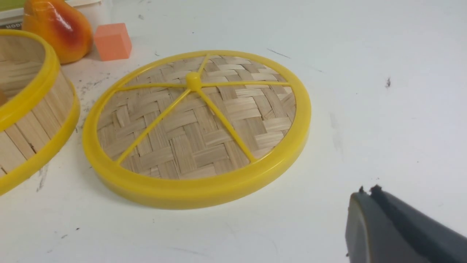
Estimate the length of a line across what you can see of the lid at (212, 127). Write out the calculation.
True size ≈ 20.8 cm
Edges: (84, 147), (310, 112)
Size in the image = √((310 - 84)² + (147 - 112)²) = 229 px
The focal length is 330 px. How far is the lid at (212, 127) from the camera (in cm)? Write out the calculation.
Distance from the camera = focal length × true size / size in the image = 330 × 20.8 / 229 = 30.0 cm
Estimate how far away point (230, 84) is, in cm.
32.3
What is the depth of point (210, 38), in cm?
46.3
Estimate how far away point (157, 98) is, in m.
0.317
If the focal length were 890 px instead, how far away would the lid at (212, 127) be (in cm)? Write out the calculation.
Distance from the camera = focal length × true size / size in the image = 890 × 20.8 / 229 = 80.8 cm
